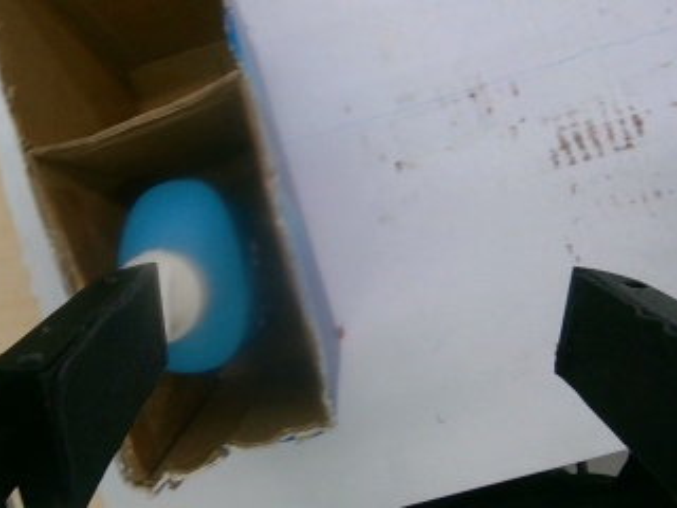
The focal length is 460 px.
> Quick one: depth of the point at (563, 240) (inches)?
14.1
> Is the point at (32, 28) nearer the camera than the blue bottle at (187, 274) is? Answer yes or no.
No.
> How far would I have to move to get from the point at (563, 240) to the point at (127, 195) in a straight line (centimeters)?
31.0
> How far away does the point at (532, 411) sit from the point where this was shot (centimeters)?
36.2
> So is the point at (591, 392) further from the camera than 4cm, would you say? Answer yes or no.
Yes.
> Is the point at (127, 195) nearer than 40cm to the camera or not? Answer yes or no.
Yes.
